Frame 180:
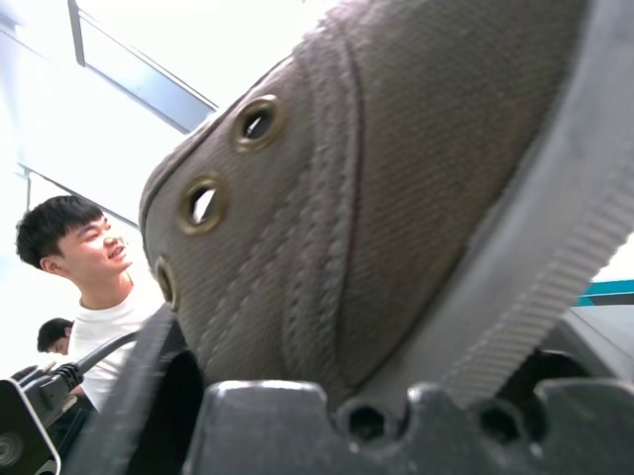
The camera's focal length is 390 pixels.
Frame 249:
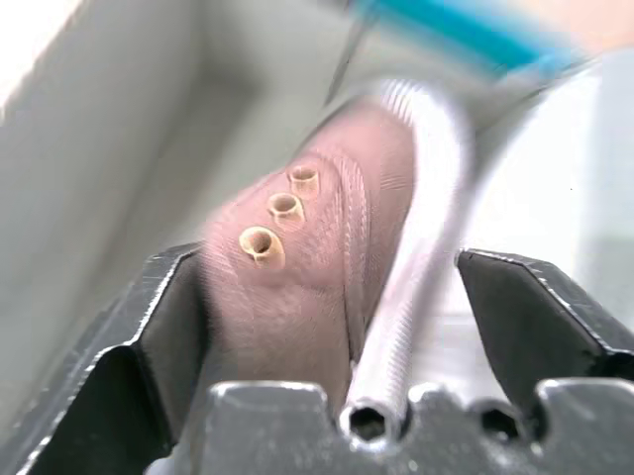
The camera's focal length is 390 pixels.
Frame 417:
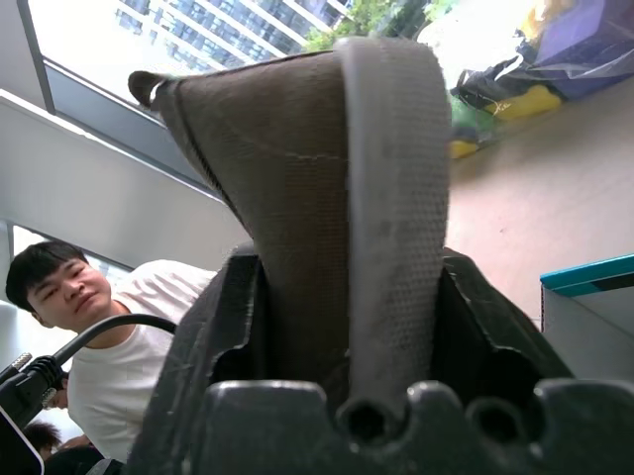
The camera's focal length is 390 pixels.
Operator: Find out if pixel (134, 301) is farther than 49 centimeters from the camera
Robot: yep
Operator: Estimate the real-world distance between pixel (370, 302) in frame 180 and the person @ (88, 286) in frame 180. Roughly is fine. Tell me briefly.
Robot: About 104 centimeters, straight-line.
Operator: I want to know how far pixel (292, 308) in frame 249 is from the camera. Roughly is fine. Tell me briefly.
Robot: Looks like 8 centimeters.
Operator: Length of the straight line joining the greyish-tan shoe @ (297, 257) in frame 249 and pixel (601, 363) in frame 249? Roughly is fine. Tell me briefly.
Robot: About 5 centimeters apart.
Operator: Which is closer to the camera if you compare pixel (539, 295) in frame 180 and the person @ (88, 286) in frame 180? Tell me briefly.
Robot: The closer one is pixel (539, 295) in frame 180.
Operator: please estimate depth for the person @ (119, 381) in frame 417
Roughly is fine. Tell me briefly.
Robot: Its depth is about 86 centimeters.
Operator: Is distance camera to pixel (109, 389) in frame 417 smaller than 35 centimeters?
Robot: nope
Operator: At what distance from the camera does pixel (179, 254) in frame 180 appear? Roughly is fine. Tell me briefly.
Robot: It's 7 centimeters away.
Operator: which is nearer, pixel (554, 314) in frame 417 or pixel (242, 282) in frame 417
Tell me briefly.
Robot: Pixel (242, 282) in frame 417.
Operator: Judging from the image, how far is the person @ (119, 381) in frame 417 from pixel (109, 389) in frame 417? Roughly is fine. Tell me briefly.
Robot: About 3 centimeters.
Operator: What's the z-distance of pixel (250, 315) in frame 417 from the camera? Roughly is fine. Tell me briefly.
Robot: Pixel (250, 315) in frame 417 sits about 6 centimeters away.
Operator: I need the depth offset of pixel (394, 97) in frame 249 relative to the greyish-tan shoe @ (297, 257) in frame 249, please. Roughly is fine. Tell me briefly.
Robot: Estimated 5 centimeters.
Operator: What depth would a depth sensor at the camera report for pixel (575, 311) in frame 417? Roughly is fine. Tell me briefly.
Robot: It's 17 centimeters away.
